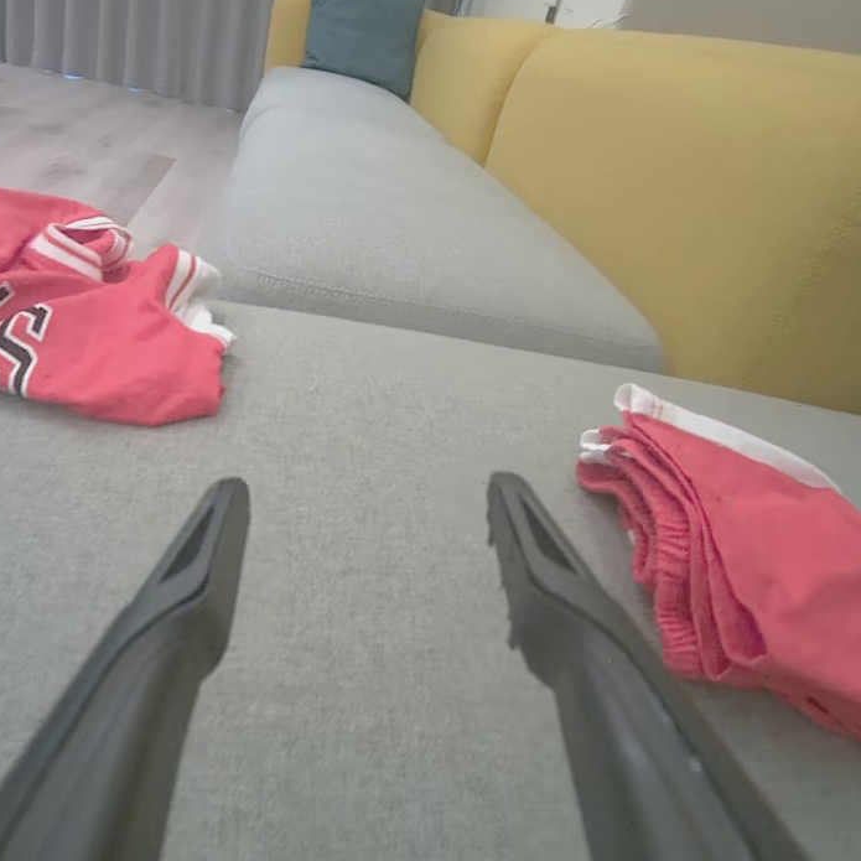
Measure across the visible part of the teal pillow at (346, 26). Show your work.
Real size ≈ 43.9 cm
Edge pixels: (309, 20), (416, 37)
Size in pixels = sqrt((416 - 309)^2 + (37 - 20)^2) = 108 px
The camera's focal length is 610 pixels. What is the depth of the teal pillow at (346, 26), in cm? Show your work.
Distance = focal length * real size / size in pixels = 610 * 43.9 / 108 = 248.0 cm
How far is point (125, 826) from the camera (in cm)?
5.8
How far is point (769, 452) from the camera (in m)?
0.317
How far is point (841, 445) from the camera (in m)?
0.464
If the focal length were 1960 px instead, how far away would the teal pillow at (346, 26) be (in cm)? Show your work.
Distance = focal length * real size / size in pixels = 1960 * 43.9 / 108 = 796.7 cm
